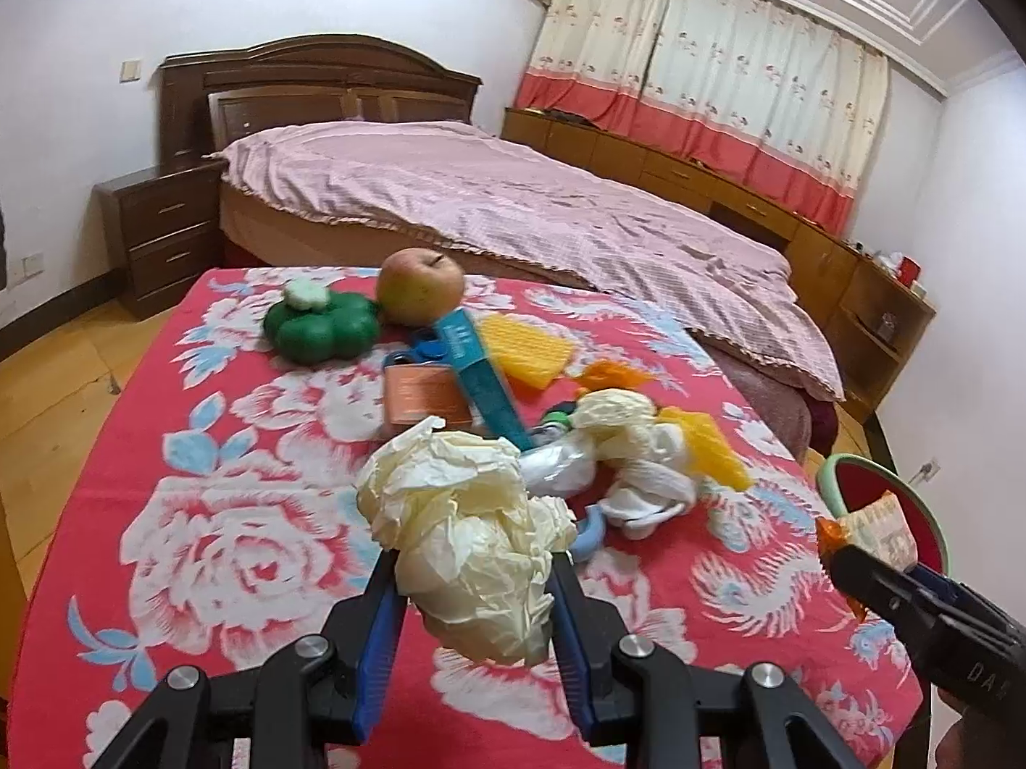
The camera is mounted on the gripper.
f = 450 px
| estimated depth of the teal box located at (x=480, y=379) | 21.1 cm |
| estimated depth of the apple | 32.6 cm |
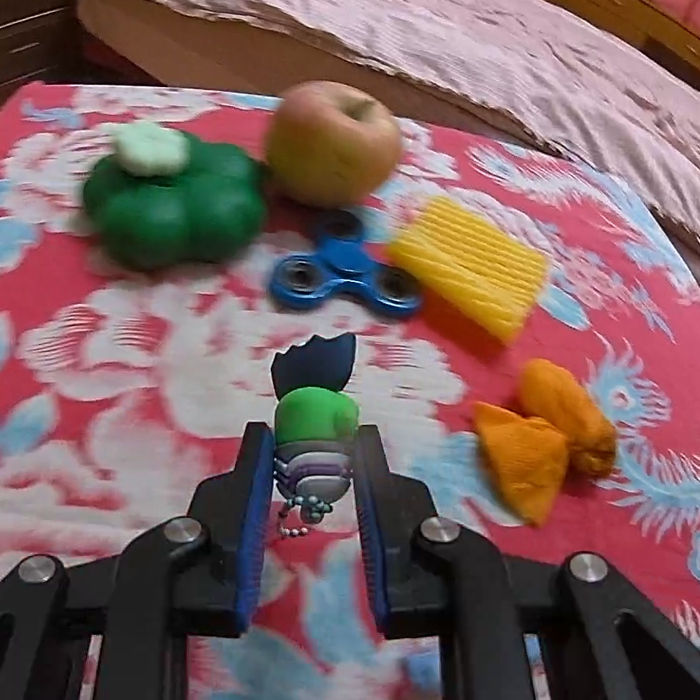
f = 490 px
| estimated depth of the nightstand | 100.2 cm |
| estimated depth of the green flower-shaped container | 20.5 cm |
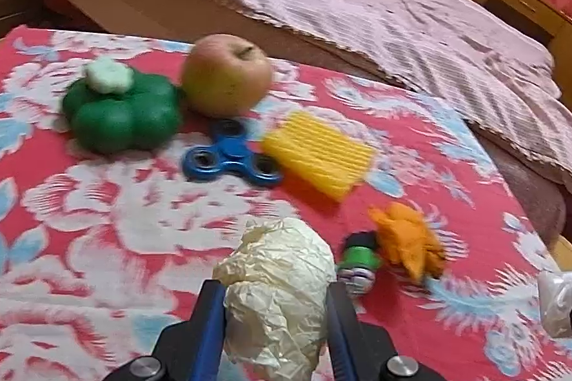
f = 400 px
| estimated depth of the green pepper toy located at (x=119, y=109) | 25.3 cm |
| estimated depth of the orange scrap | 23.1 cm |
